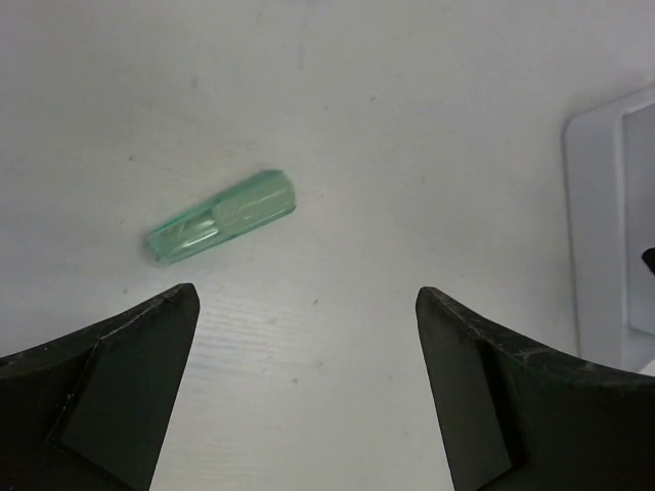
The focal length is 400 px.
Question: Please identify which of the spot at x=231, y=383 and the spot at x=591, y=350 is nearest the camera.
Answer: spot at x=231, y=383

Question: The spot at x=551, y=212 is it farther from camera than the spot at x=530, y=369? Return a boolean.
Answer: True

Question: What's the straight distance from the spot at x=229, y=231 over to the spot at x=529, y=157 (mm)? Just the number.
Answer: 263

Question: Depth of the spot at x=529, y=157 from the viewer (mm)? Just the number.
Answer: 338

